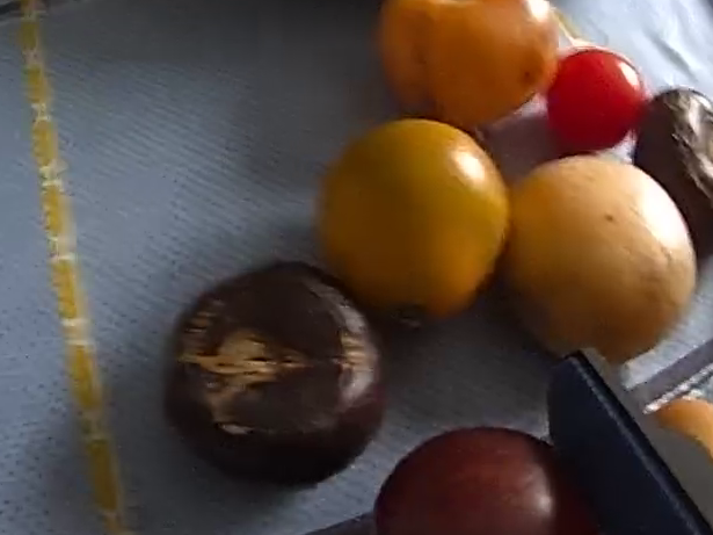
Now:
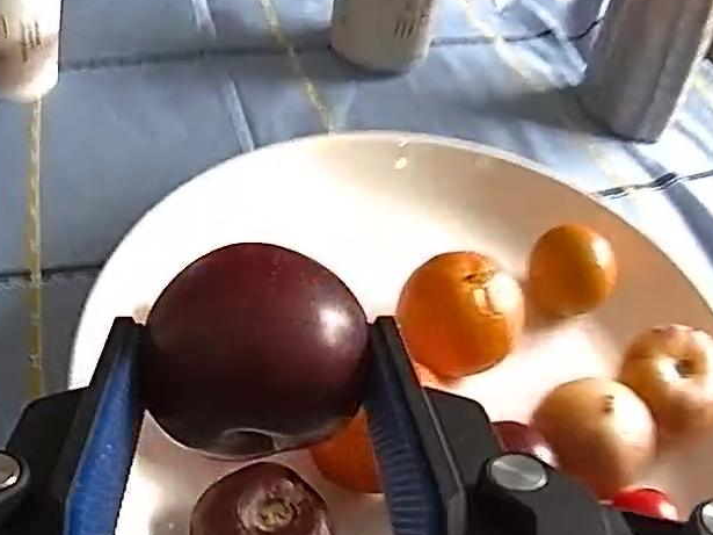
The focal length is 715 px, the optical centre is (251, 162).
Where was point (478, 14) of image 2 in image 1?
out of view
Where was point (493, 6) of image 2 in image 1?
out of view
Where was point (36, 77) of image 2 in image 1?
out of view
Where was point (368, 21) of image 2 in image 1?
out of view
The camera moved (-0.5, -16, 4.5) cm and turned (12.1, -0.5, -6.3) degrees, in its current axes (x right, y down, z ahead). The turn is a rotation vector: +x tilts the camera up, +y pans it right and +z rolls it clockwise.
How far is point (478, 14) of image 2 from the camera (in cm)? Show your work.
Same point in image 1: out of view, so can't triangulate
Depth ≈ 51.9 cm
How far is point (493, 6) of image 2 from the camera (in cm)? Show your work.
Same point in image 1: out of view, so can't triangulate
Depth ≈ 52.9 cm
